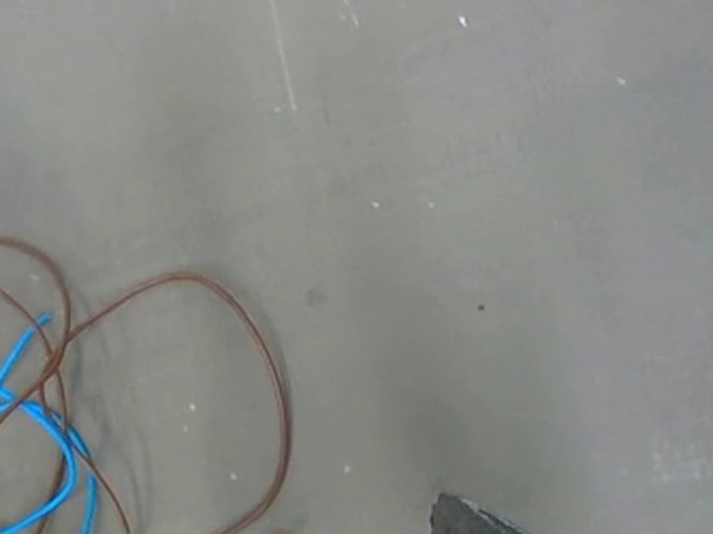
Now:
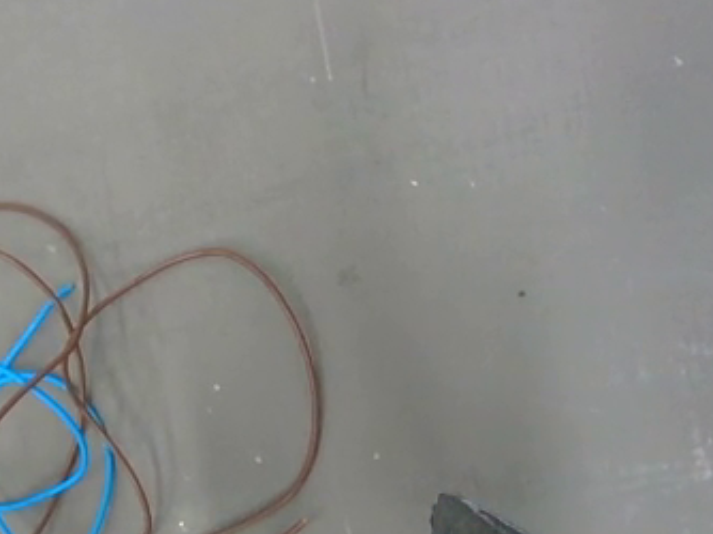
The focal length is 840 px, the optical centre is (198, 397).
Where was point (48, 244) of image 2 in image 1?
[29, 274]
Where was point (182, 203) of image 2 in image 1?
[156, 231]
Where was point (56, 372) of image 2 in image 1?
[33, 399]
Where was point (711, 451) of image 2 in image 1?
[669, 455]
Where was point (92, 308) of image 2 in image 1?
[72, 333]
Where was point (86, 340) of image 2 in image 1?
[66, 365]
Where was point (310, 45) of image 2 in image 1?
[274, 77]
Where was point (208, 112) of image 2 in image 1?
[179, 143]
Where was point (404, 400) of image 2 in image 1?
[372, 414]
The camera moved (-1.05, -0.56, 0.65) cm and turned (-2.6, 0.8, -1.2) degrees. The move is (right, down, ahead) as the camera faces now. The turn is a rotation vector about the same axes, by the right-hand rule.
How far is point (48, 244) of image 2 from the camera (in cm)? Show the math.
Match in image 1: (29, 274)
Lens distortion: small
Corrected for the turn = (29, 274) rotated by (2.6, -0.8, 1.2) degrees = (18, 231)
Shift in x = 18 − 48 = -30 px
Pixels from centre = 18 − 198 = -180 px
Depth = (focal length × move right − pixels from centre × move ahead) / shift = (840 × (-1.05) − (-180) × 0.65) / (-30) = (-882 − (-117)) / (-30) = -765 / (-30) = 25.5 cm
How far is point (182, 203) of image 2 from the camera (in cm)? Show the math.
Match in image 1: (156, 231)
Lens distortion: small
Corrected for the turn = (156, 231) rotated by (2.6, -0.8, 1.2) degrees = (148, 190)
Shift in x = 148 − 182 = -34 px
Pixels from centre = 148 − 198 = -50 px
Depth = (focal length × move right − pixels from centre × move ahead) / shift = (840 × (-1.05) − (-50) × 0.65) / (-34) = (-882 − (-32.5)) / (-34) = -849.5 / (-34) = 25.0 cm
